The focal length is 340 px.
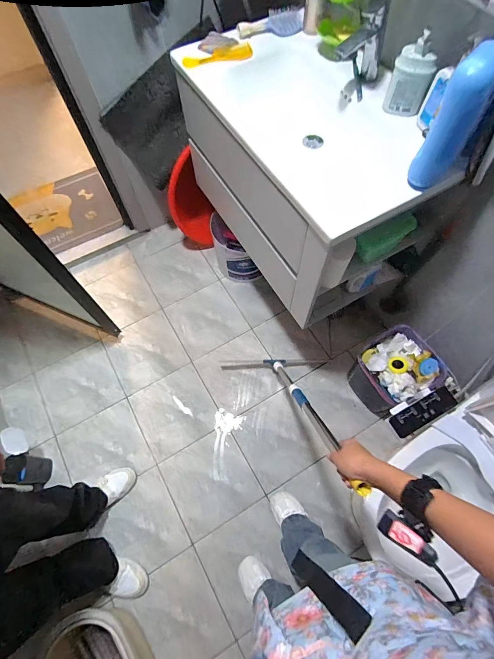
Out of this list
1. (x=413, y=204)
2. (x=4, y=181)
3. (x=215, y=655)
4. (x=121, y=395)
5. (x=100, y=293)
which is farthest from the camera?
(x=4, y=181)

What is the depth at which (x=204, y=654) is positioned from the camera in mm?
1028

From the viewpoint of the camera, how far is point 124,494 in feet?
3.86

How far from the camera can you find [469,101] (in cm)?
57.4

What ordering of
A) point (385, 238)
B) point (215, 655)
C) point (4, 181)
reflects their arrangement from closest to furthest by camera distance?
point (385, 238)
point (215, 655)
point (4, 181)

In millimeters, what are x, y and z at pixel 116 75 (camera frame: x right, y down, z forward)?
(-416, -810, 1071)

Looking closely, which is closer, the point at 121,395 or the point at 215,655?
the point at 215,655

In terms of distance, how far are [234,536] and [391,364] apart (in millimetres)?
805

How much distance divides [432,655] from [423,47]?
3.191ft

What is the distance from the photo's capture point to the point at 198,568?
1.12 meters

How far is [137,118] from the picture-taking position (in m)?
1.20

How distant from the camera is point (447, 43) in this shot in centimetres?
77.7

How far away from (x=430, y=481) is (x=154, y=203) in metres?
1.47

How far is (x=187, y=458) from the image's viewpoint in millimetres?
1256

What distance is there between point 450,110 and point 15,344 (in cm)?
160.6

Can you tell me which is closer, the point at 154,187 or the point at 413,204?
the point at 413,204

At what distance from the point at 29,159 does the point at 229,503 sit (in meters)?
2.47

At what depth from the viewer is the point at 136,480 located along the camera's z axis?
1219 millimetres

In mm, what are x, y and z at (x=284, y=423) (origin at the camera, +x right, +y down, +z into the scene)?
(146, 363, 1288)

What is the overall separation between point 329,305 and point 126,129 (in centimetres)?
97.5

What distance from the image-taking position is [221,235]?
141.9cm

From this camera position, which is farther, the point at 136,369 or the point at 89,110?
the point at 136,369

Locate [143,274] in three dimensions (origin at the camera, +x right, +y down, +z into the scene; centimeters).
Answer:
(-47.9, -25.3, 155.6)
